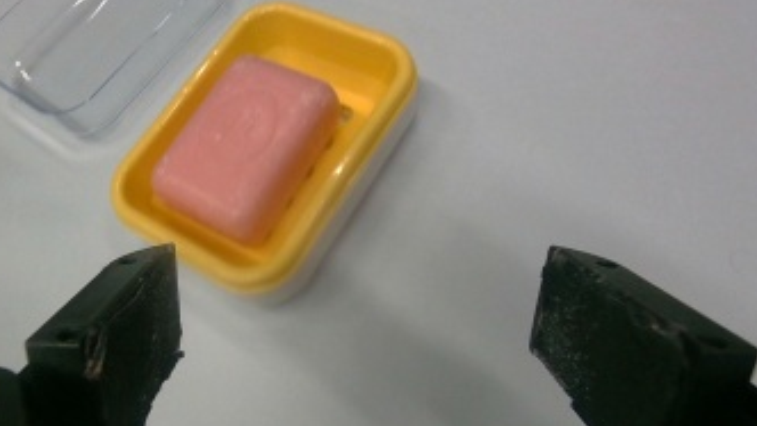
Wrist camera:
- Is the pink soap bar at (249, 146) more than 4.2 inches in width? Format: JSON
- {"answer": false}
